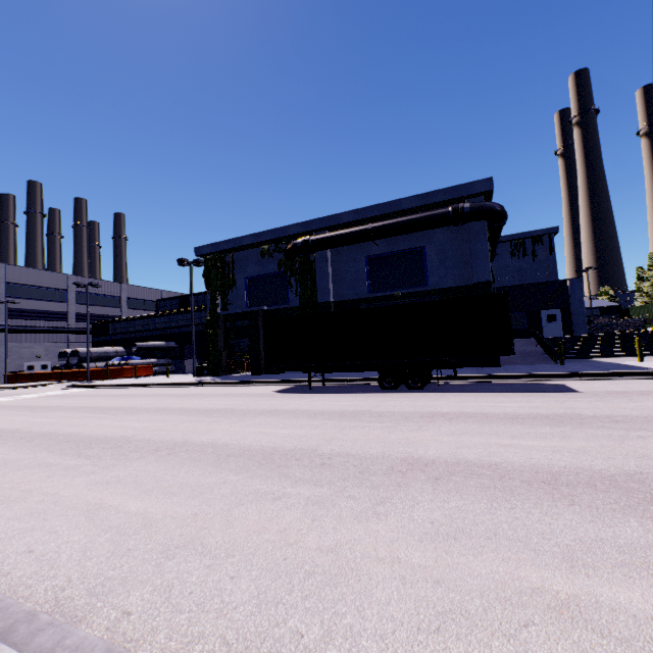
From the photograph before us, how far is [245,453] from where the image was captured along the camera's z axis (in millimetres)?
6168

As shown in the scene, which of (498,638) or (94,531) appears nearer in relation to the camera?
(498,638)

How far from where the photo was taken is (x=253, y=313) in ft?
82.3

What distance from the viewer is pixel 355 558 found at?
2.89 meters

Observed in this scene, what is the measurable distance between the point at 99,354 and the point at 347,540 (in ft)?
148

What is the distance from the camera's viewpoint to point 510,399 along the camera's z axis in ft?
32.6

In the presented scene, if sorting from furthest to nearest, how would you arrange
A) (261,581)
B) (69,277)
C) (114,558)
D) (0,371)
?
(69,277)
(0,371)
(114,558)
(261,581)

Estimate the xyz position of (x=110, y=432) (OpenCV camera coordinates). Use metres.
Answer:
(-5.85, 2.86, 8.84)

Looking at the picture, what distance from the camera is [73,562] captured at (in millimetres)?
3088

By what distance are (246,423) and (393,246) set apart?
1630cm

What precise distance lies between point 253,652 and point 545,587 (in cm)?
212

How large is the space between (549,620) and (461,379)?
13809mm

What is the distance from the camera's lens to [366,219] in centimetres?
2148

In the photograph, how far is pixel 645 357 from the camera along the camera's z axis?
752 inches

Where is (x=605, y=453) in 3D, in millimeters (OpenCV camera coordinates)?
(4287, 1951, 5016)

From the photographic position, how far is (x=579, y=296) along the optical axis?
28.5 metres

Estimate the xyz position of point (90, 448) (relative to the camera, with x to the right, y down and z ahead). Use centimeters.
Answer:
(-525, 271, 726)

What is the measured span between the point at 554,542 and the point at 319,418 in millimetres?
6351

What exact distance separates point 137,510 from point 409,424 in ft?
18.1

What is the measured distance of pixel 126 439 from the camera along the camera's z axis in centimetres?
791

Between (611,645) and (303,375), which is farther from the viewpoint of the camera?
(303,375)

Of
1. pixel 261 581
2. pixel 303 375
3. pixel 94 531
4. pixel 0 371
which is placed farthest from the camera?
pixel 0 371

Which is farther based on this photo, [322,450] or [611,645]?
[322,450]
